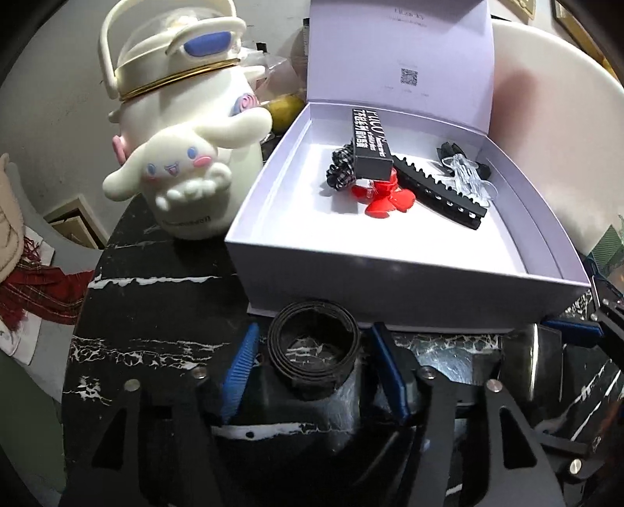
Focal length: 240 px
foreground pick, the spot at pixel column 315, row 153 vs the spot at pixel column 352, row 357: the spot at pixel column 352, row 357
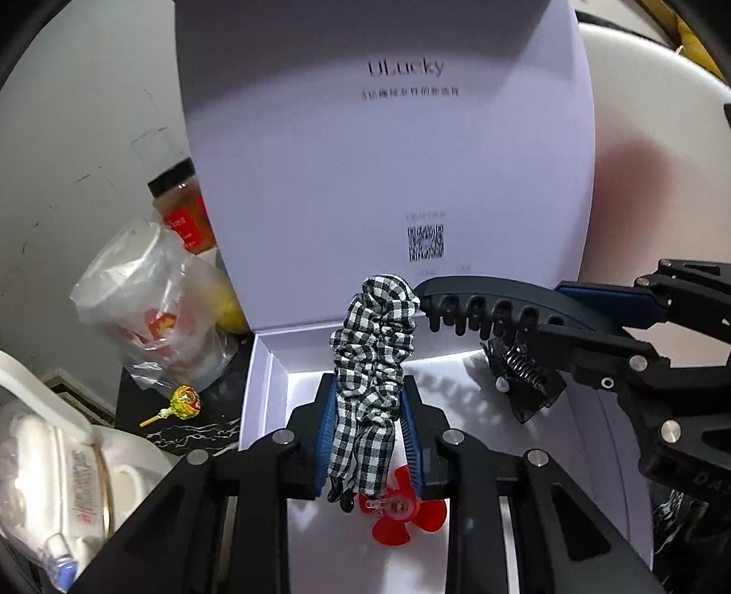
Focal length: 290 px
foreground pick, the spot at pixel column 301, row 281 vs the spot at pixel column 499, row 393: the spot at pixel column 301, row 281
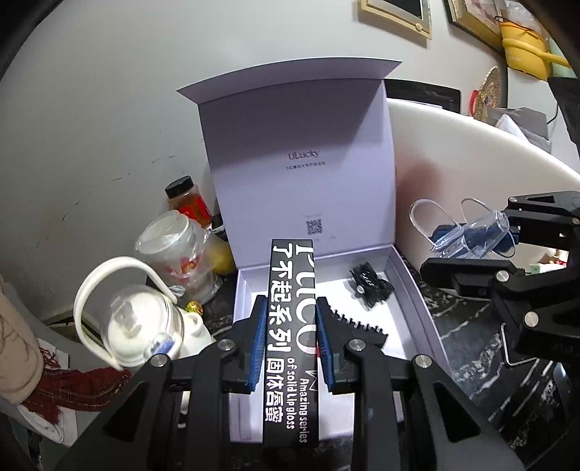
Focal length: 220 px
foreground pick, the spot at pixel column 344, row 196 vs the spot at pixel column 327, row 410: the spot at pixel column 327, row 410
